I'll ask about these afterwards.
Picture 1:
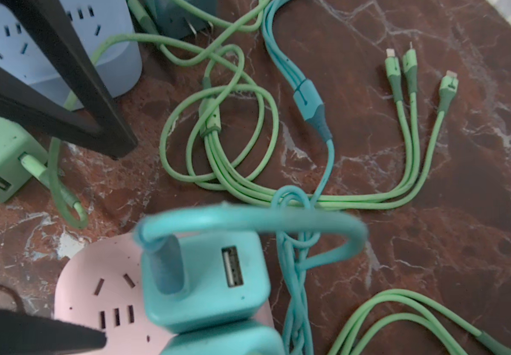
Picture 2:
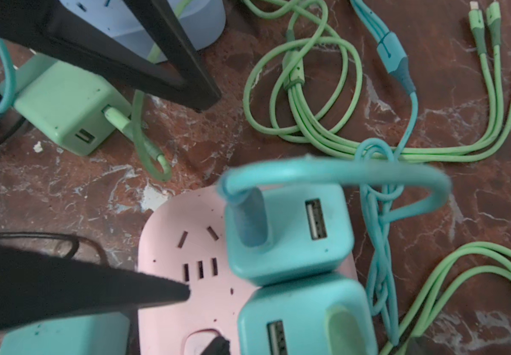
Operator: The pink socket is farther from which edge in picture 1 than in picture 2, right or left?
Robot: Right.
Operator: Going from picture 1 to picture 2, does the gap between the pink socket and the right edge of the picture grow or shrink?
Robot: Shrink.
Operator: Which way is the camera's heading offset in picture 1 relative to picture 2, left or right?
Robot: Right.
